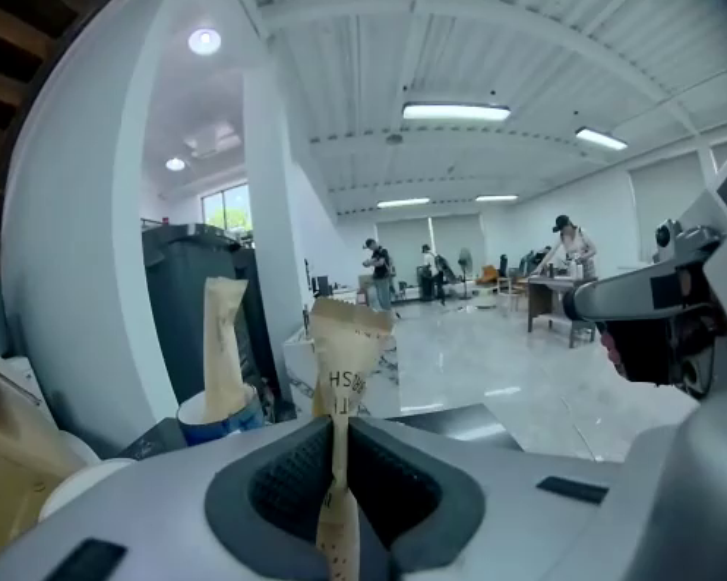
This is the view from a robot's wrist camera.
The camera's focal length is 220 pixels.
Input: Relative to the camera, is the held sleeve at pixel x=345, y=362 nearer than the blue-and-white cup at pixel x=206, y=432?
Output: yes
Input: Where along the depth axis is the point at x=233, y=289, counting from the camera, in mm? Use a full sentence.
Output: The range from the camera to the point at x=233, y=289 is 213 millimeters.
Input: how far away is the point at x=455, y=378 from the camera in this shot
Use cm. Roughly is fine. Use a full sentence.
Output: From where the picture was taken, the point at x=455, y=378 is about 203 centimeters away.
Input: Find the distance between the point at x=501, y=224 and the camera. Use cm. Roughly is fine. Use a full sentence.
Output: From the viewpoint of this photo, the point at x=501, y=224 is 536 centimeters away.
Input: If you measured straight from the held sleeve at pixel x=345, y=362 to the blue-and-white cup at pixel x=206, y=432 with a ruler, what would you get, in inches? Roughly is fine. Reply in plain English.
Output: Straight-line distance, the held sleeve at pixel x=345, y=362 to the blue-and-white cup at pixel x=206, y=432: 5 inches.
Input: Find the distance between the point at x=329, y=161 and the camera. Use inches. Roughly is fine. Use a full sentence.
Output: From where the picture was taken, the point at x=329, y=161 is about 131 inches away.
